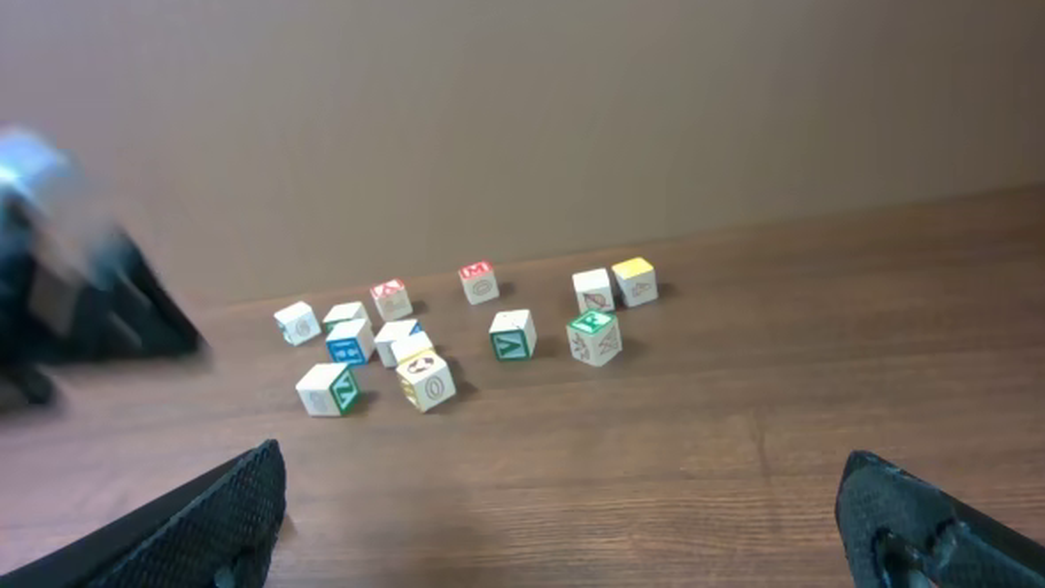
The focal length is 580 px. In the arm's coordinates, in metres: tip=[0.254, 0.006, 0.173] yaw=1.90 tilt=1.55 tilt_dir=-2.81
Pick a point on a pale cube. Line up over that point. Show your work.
Pale cube: pixel (425, 378)
Going straight down, the gripper lands: below the picture
Offset right in the picture ≈ -0.131 m
Offset up in the picture ≈ 0.273 m
Picture right, in the arm's axes = (cos(yaw), sin(yaw)) = (cos(1.90), sin(1.90)) = (-0.323, 0.946)
Picture up, in the arm's axes = (-sin(yaw), cos(yaw)) = (-0.946, -0.323)
Move = offset right * picture right + offset up * picture up = -0.131 * (-0.323, 0.946) + 0.273 * (-0.946, -0.323) = (-0.216, -0.212) m
Target = tip + move = (0.254, 0.006) + (-0.216, -0.212) = (0.038, -0.206) m
Distance to move = sqrt((-0.216)^2 + (-0.212)^2) = 0.303 m
Lined up to begin with (within 0.02 m)? 0.303 >= 0.02, so no
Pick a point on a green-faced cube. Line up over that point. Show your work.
Green-faced cube: pixel (332, 388)
Going straight down, the gripper lands: below the picture
Offset right in the picture ≈ -0.209 m
Offset up in the picture ≈ 0.285 m
Picture right, in the arm's axes = (cos(yaw), sin(yaw)) = (cos(1.90), sin(1.90)) = (-0.323, 0.946)
Picture up, in the arm's axes = (-sin(yaw), cos(yaw)) = (-0.946, -0.323)
Move = offset right * picture right + offset up * picture up = -0.209 * (-0.323, 0.946) + 0.285 * (-0.946, -0.323) = (-0.202, -0.290) m
Target = tip + move = (0.254, 0.006) + (-0.202, -0.290) = (0.052, -0.284) m
Distance to move = sqrt((-0.202)^2 + (-0.290)^2) = 0.353 m
Lined up to begin with (within 0.02 m)? 0.353 >= 0.02, so no
